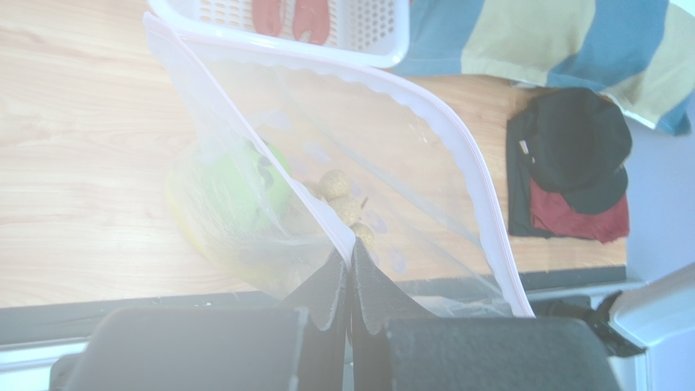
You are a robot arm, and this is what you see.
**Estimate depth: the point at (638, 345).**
Along the camera's viewing axis, the point at (638, 345) is 48.1cm out.

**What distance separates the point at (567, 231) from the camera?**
Looking through the camera, the point at (567, 231) is about 63.9cm away.

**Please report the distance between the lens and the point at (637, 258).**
Along the camera's viewing axis, the point at (637, 258) is 77.9cm out.

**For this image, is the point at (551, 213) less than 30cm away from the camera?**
No.

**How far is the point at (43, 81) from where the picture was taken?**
Judging by eye, the point at (43, 81) is 34.4cm from the camera.

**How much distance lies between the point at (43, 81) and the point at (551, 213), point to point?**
Going straight from the point at (43, 81) to the point at (551, 213) covers 72.2cm.

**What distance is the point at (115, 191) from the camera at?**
The point at (115, 191) lies at roughly 36.4cm from the camera.

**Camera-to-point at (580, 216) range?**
The range from the camera to the point at (580, 216) is 65.4cm.

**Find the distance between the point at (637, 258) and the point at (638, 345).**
The point at (637, 258) and the point at (638, 345) sit about 38.9cm from each other.

